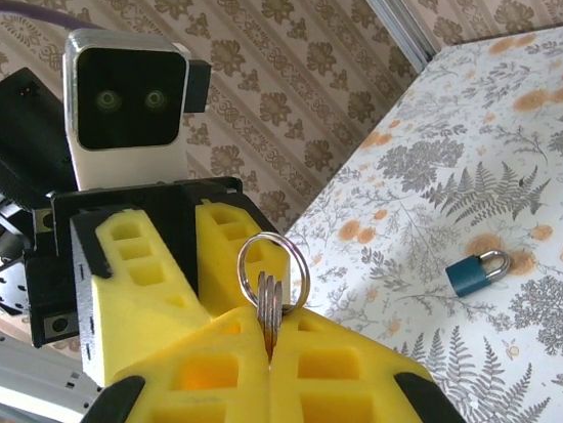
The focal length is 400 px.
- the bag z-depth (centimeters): No bag in view.
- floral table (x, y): column 536, row 116
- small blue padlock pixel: column 476, row 272
